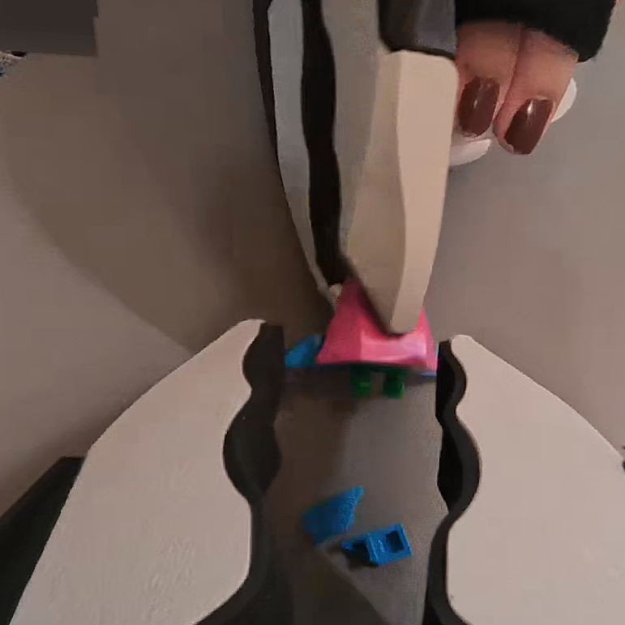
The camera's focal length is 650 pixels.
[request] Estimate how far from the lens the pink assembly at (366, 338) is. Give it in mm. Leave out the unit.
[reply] 145
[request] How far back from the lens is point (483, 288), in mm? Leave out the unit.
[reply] 183
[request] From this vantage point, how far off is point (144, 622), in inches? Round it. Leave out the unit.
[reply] 3
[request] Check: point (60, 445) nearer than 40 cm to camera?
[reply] Yes.
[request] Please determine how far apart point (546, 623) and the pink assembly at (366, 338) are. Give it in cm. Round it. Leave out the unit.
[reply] 9
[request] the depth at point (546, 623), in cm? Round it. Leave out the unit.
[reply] 6
